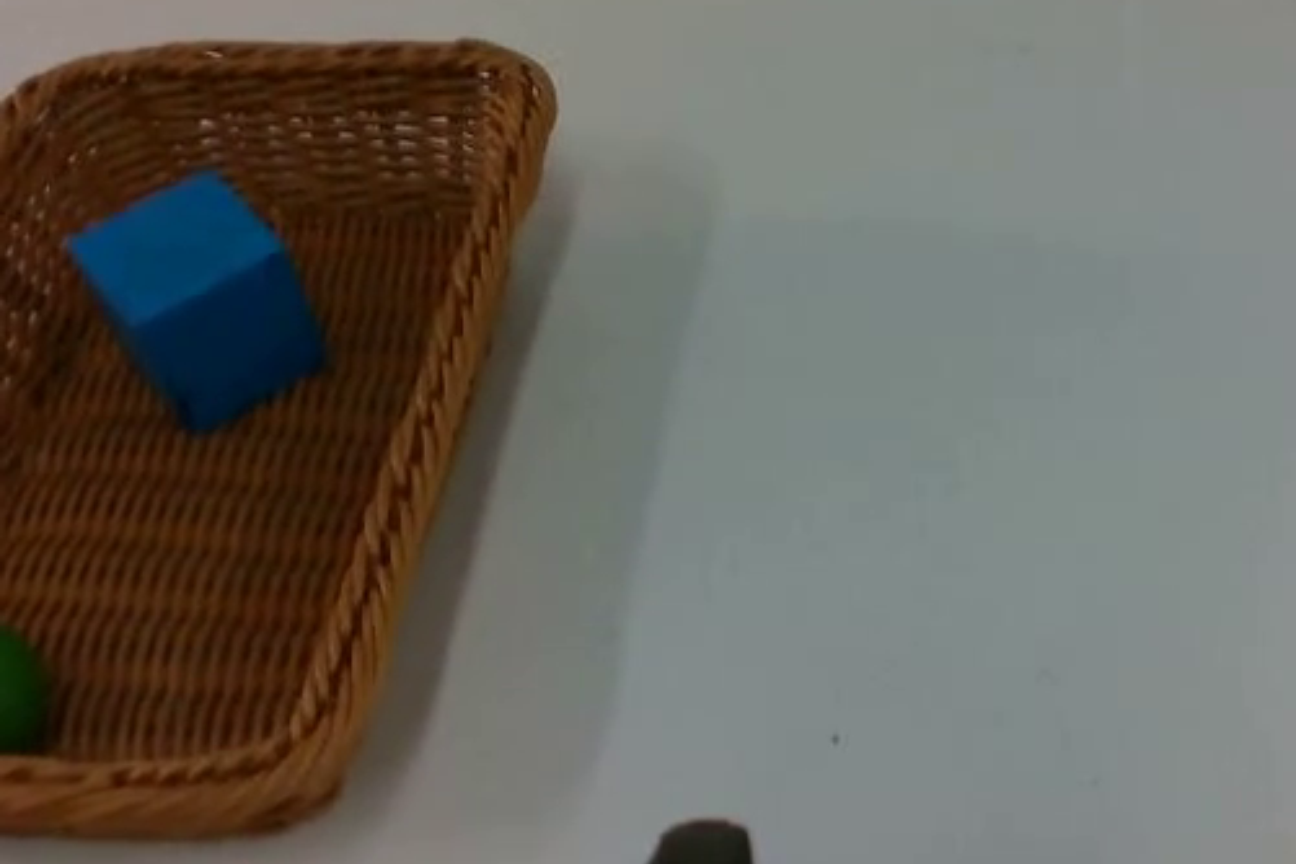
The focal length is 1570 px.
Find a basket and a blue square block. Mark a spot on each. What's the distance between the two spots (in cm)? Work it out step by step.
Basket: at (203, 583), depth ~ 46.4 cm
Blue square block: at (192, 278), depth ~ 47.0 cm
Gap across the image ~ 9.0 cm
Depth gap = 47.0 - 46.4 = 0.6 cm
Distance = sqrt(gap across the image**2 + depth gap**2) = sqrt(9.0**2 + 0.6**2) = 9.0 cm
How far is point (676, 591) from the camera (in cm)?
47.9
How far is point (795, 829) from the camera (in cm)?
42.8
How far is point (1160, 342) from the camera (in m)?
0.545
